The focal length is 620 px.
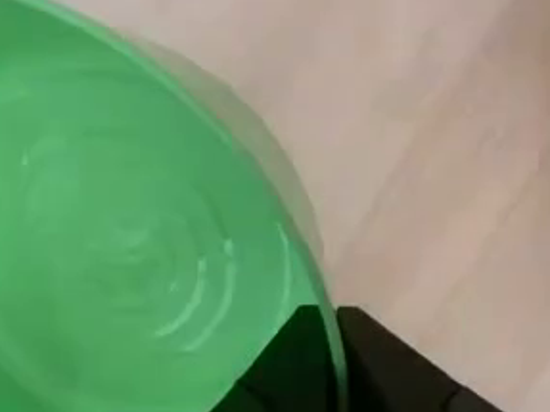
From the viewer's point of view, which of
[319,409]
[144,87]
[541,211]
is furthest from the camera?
[541,211]

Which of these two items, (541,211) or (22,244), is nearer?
(22,244)

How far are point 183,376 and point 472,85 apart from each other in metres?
0.153

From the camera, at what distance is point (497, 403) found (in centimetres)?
24.0

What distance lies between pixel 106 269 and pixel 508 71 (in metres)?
0.168

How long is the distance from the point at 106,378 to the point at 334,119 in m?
0.121

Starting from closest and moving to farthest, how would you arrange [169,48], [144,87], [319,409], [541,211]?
[319,409] → [144,87] → [169,48] → [541,211]

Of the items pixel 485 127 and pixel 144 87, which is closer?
pixel 144 87

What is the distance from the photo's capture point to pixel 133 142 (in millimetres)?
132

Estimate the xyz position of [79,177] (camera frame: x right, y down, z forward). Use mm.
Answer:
(-42, -6, 134)

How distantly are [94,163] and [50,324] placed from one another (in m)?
0.039

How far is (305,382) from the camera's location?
74 millimetres

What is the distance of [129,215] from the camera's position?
0.446ft

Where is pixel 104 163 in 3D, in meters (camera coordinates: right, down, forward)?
(-0.037, -0.009, 0.133)

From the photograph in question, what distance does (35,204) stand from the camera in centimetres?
13.6

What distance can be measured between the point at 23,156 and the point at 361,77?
0.416ft

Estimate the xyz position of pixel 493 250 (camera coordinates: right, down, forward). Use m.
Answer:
(0.083, 0.017, 0.235)

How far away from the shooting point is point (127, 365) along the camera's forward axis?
0.142m

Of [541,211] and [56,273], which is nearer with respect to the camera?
[56,273]

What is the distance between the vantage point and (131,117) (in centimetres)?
13.1

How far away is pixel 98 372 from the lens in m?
0.142

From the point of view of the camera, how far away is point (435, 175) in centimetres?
22.9

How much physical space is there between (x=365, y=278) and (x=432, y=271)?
2.6 centimetres
